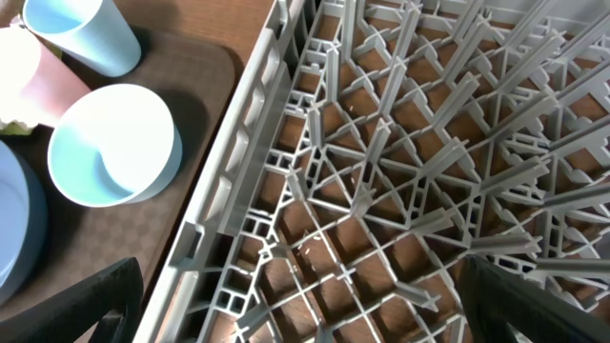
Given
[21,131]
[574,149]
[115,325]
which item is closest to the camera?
[115,325]

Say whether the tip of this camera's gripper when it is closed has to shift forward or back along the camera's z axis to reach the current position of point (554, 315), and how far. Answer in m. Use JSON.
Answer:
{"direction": "back", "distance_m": 0.037}

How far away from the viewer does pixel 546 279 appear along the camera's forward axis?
252 mm

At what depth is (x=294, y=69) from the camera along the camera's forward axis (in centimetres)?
31.9

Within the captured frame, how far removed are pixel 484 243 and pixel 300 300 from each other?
16.2 centimetres

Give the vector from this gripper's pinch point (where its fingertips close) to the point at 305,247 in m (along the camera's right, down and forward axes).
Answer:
(0.003, 0.037, 0.192)

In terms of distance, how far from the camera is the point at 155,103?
304mm

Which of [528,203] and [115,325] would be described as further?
[528,203]

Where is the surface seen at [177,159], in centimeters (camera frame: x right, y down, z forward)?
(-12.2, -1.0, 30.3)

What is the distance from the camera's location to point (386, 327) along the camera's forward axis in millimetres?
261

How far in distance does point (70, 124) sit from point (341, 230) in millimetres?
279

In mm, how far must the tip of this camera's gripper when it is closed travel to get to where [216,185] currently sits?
142

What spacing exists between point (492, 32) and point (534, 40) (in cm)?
4.1

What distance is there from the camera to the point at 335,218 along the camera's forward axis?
11.29 inches

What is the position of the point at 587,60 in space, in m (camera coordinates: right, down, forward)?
(0.289, -0.111, 0.311)

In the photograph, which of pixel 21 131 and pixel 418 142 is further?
pixel 21 131

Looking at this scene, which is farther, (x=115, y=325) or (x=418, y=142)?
(x=418, y=142)

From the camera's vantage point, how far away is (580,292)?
0.252 meters

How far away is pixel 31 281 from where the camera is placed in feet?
0.972

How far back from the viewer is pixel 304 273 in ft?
0.921

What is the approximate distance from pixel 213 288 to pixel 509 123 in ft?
0.976

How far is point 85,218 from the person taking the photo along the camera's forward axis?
0.310 metres

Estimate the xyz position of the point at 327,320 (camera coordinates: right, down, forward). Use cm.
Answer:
(2.2, 13.0, 26.7)

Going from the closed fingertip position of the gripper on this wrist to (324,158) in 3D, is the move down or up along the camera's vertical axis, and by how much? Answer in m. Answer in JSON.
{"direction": "up", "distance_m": 0.046}

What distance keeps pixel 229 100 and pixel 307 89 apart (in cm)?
8.7

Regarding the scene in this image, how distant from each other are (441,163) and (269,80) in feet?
0.525

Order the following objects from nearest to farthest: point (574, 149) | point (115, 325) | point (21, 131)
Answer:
point (115, 325)
point (574, 149)
point (21, 131)
